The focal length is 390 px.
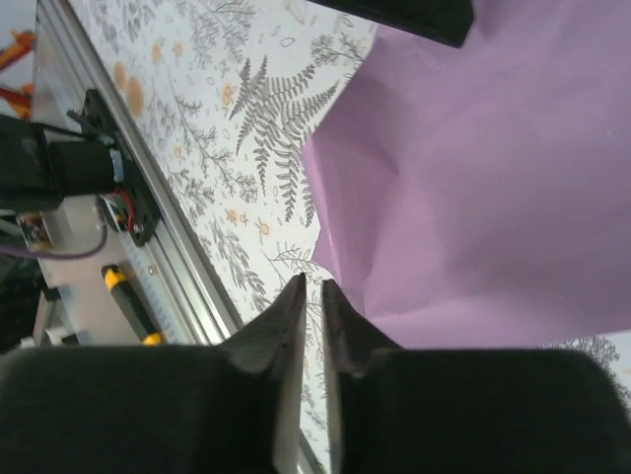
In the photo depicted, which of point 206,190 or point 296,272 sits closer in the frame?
point 296,272

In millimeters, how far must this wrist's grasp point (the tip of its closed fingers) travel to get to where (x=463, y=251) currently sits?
83

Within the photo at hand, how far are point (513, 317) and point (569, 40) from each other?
117mm

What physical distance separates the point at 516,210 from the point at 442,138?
4.8 centimetres

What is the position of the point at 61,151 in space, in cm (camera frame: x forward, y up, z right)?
(39.9, 8.7, -26.6)

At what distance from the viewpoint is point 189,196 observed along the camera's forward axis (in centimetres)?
36.7

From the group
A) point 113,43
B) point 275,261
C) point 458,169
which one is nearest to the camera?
point 458,169

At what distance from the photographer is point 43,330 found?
0.856 metres

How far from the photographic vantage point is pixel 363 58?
0.693 ft

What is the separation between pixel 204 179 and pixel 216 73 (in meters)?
0.090

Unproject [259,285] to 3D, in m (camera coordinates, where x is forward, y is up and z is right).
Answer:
(0.318, -0.041, -0.047)

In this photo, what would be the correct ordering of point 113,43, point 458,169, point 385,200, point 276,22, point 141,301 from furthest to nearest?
point 141,301, point 113,43, point 276,22, point 385,200, point 458,169

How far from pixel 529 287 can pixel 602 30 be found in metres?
0.104

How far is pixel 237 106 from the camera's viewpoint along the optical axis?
29.4cm

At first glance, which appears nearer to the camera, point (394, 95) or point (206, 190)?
point (394, 95)

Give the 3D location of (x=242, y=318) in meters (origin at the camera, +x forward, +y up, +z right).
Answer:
(0.346, -0.074, -0.067)

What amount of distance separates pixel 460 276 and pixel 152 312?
1.332ft

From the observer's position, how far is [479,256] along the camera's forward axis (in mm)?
183

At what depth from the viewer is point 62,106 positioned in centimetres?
56.8

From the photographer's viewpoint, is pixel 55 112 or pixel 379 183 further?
pixel 55 112

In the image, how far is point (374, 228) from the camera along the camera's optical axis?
211 millimetres

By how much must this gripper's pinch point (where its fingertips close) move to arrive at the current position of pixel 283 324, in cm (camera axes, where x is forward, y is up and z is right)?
(-5.2, -0.3, -0.7)

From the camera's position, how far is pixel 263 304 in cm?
31.9

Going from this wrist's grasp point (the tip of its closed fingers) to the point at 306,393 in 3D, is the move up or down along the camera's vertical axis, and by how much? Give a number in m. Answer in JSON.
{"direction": "down", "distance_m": 0.105}

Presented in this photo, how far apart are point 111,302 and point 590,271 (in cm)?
59.0

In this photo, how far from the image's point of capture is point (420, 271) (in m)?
0.204

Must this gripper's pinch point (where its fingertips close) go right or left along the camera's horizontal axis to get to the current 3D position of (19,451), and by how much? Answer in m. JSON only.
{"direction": "left", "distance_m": 0.021}
